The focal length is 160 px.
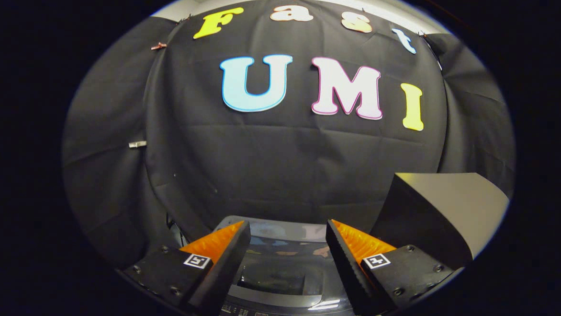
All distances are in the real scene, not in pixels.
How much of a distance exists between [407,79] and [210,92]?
3.222 ft

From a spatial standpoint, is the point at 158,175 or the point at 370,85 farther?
the point at 158,175

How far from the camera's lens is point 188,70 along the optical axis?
537 millimetres

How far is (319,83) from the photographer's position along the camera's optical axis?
0.563m

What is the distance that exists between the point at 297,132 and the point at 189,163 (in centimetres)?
52.5

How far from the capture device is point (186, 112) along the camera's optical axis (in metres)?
0.591

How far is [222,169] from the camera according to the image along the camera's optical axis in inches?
25.62

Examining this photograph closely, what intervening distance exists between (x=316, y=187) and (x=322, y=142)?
0.732ft

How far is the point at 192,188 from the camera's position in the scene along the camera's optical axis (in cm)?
69.5

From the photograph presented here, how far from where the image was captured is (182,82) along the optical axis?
551mm

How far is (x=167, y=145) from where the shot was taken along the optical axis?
2.108 feet

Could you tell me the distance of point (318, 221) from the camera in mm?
700

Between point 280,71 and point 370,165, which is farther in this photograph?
point 370,165

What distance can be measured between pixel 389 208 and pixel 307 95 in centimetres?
53.7

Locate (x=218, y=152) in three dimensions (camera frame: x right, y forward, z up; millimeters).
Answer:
(-263, 634, 27)

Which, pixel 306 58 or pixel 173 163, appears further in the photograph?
pixel 173 163

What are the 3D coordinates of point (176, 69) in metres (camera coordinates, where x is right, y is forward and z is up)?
(-0.532, 0.528, 0.511)

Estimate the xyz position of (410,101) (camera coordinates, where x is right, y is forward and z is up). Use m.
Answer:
(0.657, 0.544, 0.342)

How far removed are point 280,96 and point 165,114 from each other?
573 mm

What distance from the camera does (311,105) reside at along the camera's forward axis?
58.8cm

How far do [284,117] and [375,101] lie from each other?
1.385ft
